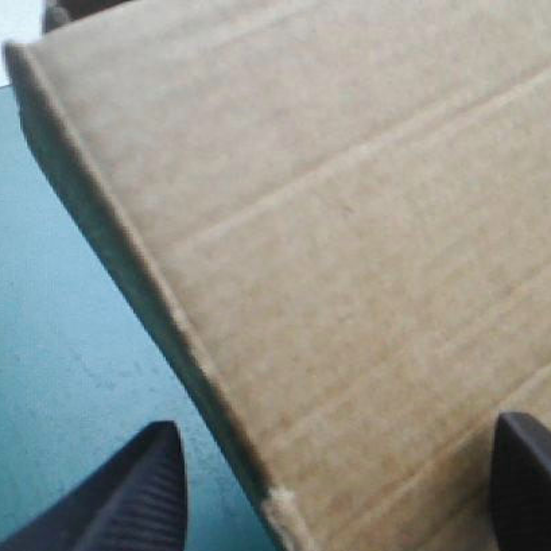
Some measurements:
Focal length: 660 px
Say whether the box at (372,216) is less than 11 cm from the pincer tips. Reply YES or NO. YES
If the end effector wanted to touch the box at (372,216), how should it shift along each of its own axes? 0.6 cm to the right, 4.3 cm up and 1.3 cm forward
